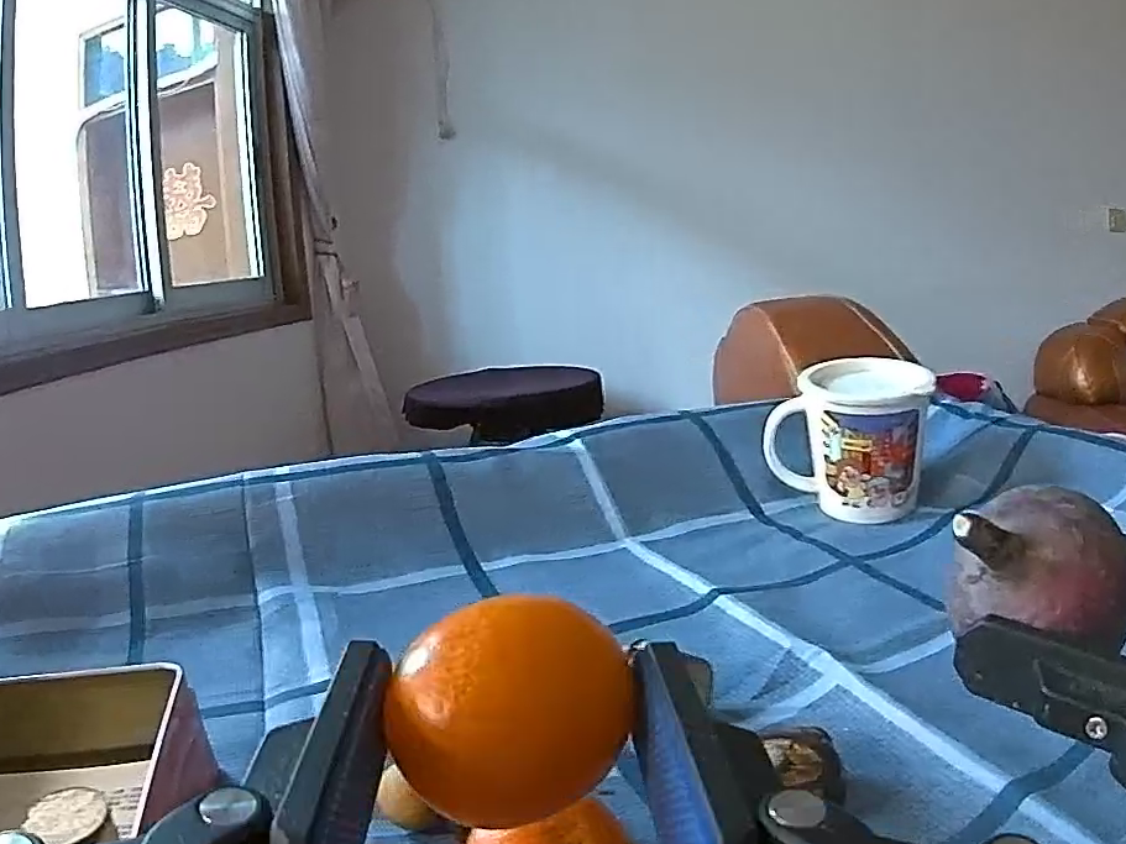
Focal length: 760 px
**Which is true of the white mug located at x=864, y=409 compared with the orange located at x=507, y=716: it is farther from the camera, or it is closer to the camera?**
Farther

**Toward which side of the frame must the white mug located at x=864, y=409 be moved to get to the orange located at x=507, y=716? Say left or right.**
Left

**Taking the white mug located at x=864, y=409 as the starting point, is the orange located at x=507, y=716 up or down in the frame?**
Down

**Is the orange located at x=507, y=716 over 7.5 centimeters across? Reply YES or NO.**
NO

